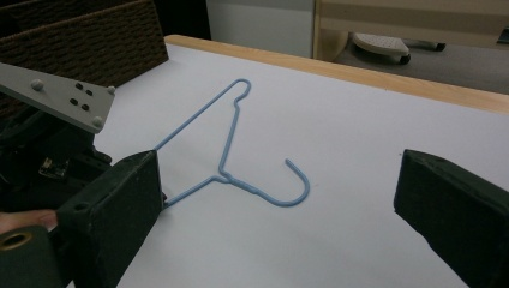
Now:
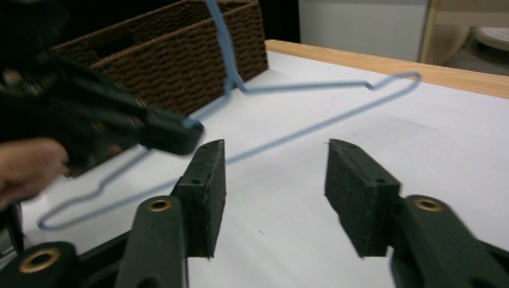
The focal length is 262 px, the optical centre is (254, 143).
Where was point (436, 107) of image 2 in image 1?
[292, 85]
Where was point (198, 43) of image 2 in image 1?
[94, 33]
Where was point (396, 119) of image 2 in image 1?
[264, 95]
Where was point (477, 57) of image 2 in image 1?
[354, 56]
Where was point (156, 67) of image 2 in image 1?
[49, 54]
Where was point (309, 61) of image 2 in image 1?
[204, 53]
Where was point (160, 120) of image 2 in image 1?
moved
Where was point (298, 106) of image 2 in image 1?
[192, 89]
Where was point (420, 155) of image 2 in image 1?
[276, 117]
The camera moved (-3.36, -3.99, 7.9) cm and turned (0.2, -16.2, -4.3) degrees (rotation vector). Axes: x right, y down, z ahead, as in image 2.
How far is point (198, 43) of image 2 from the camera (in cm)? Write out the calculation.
In image 1: (94, 33)
Lens distortion: small
Without the rotation = (94, 33) rotated by (-0.2, 16.2, 4.3) degrees = (190, 39)
Disparity in x = 190 - 198 = -8 px, too small to triangulate
Estimated depth ≈ 38.9 cm
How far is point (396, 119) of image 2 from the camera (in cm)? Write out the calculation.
In image 1: (264, 95)
Lens distortion: small
Without the rotation = (264, 95) rotated by (-0.2, 16.2, 4.3) degrees = (345, 97)
Disparity in x = 345 - 396 = -51 px
Pixels from centre = 345 - 254 = 91 px
Depth = (focal length · move right - pixels from centre · move ahead) / disparity = (262 · (-3.36) - 91 · 7.9) / (-51) = (-880.32 - 718.9) / (-51) = -1599.22 / (-51) = 31.4 cm
